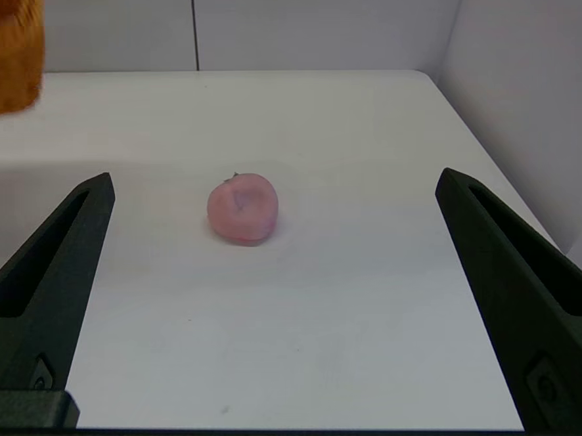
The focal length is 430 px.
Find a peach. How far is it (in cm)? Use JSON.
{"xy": [242, 198], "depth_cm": 35.4}
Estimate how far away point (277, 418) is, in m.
0.254
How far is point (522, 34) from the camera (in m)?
0.468
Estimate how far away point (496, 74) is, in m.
0.518
